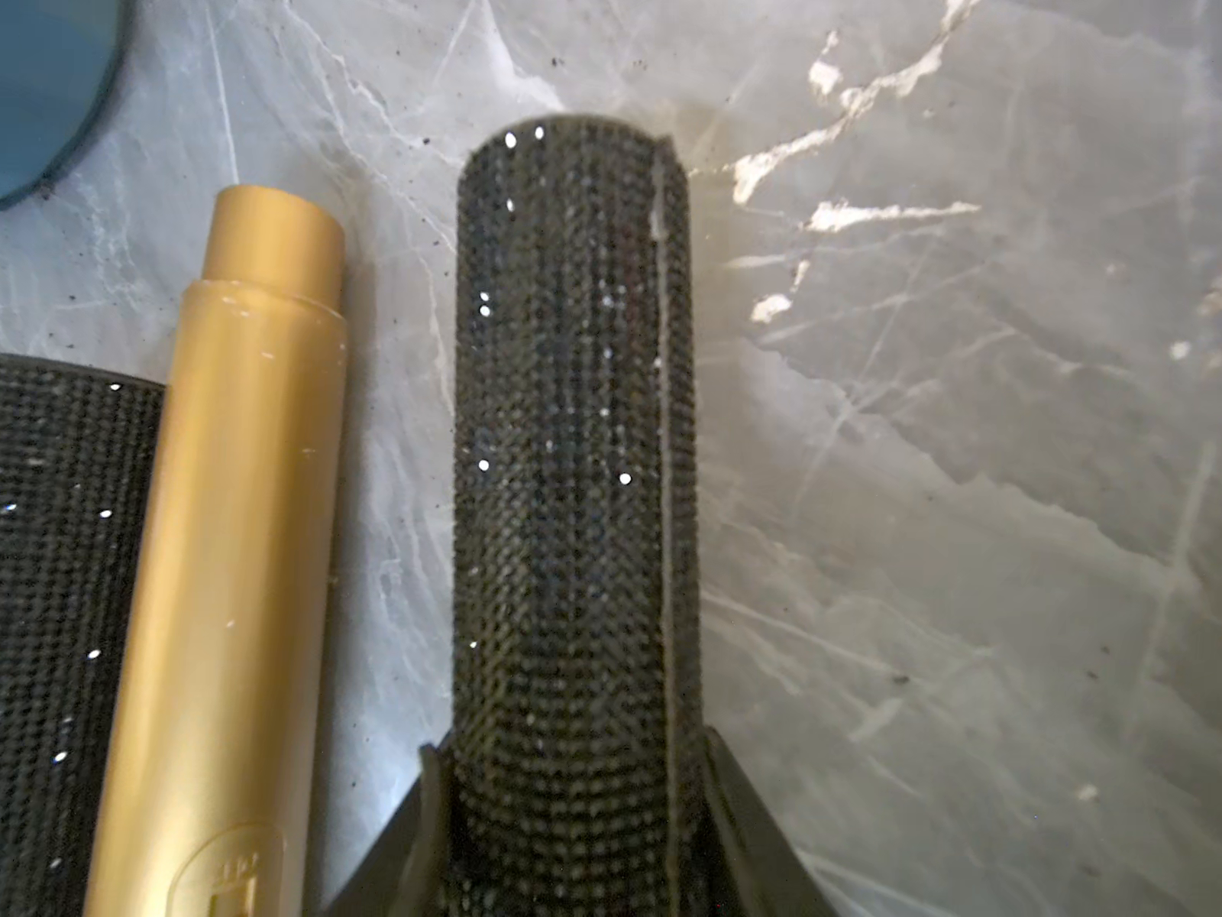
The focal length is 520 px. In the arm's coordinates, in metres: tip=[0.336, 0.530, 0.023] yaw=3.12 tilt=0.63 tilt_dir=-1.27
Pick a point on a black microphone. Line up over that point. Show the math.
Black microphone: at (578, 476)
Spot straight below the gripper: (572, 754)
Error right in the image ≈ 0.006 m
Error up in the image ≈ 0.045 m
Image right, in the arm's axes = (cos(yaw), sin(yaw)) = (cos(3.12), sin(3.12)) = (-1.000, 0.022)
Image up, in the arm's axes = (-sin(yaw), cos(yaw)) = (-0.022, -1.000)
Move = error right × image right + error up × image up = 0.006 × (-1.000, 0.022) + 0.045 × (-0.022, -1.000) = (-0.007, -0.045) m
Goal = tip + move = (0.336, 0.530) + (-0.007, -0.045) = (0.329, 0.485) m
Length of the move = √((-0.007)² + (-0.045)²) = 0.046 m
Lined up before moving (within 0.02 m)? 0.046 ≥ 0.02, so no
